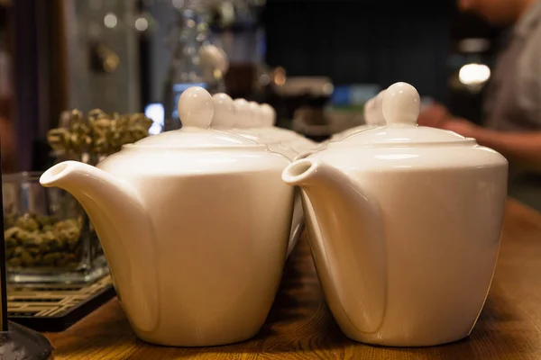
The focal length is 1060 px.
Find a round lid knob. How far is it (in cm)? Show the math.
Pixel: (401, 104)
Opposite edges: (401, 83), (401, 124)
Span in pixels = 124 − 83 = 41 px
Physical span ≈ 2.5 cm
Depth = focal length × physical span / span in pixels = 1060 × 2.5 / 41 = 64.6 cm
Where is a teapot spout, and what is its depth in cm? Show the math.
Pixel: (343, 242)
Opposite edges: (318, 161), (371, 332)
Span in pixels = √((371 − 318)² + (332 − 161)²) = 179 px
Physical span ≈ 10.3 cm
Depth = focal length × physical span / span in pixels = 1060 × 10.3 / 179 = 61.0 cm
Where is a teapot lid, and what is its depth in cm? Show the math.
Pixel: (401, 122)
Opposite edges: (329, 144), (472, 139)
Span in pixels = √((472 − 329)² + (144 − 139)²) = 143 px
Physical span ≈ 8.7 cm
Depth = focal length × physical span / span in pixels = 1060 × 8.7 / 143 = 64.5 cm
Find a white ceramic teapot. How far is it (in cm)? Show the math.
Pixel: (403, 227)
Opposite edges: (392, 86), (414, 346)
Span in pixels = √((414 − 392)² + (346 − 86)²) = 261 px
Physical span ≈ 15.1 cm
Depth = focal length × physical span / span in pixels = 1060 × 15.1 / 261 = 61.3 cm
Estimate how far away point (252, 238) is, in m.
0.62
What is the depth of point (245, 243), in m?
0.62
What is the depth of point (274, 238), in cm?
63.6
